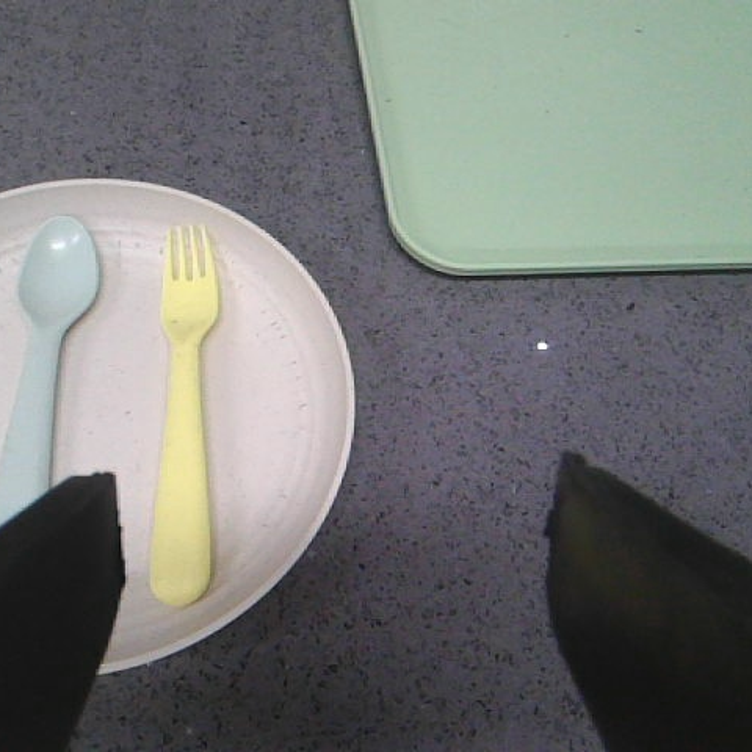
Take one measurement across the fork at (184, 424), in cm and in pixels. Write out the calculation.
Real size ≈ 16.1 cm
Edge pixels: (179, 605), (190, 228)
Apparent size = sqrt((190 - 179)^2 + (605 - 228)^2) = 377 px
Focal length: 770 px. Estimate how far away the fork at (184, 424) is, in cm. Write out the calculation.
Depth = focal length * real size / apparent size = 770 * 16.1 / 377 = 32.9 cm
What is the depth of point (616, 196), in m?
0.404
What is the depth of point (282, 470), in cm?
31.0
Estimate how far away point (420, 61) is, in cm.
43.5
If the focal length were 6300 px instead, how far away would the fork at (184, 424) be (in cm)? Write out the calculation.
Depth = focal length * real size / apparent size = 6300 * 16.1 / 377 = 269.0 cm
